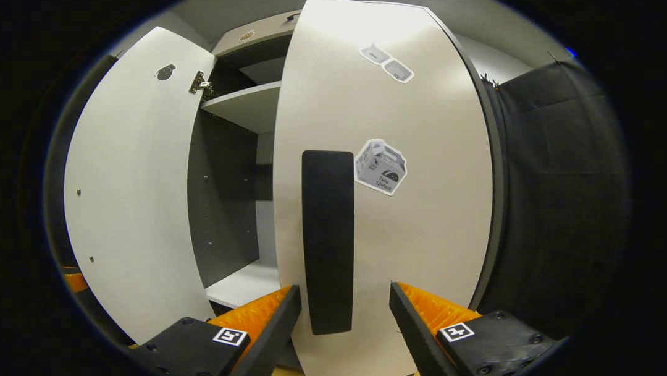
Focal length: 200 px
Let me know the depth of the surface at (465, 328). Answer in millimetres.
52mm
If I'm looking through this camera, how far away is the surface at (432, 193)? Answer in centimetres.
18.2cm
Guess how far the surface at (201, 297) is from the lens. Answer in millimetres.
277mm
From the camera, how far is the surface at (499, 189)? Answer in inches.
7.3in
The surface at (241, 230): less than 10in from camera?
no
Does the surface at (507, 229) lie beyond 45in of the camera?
no
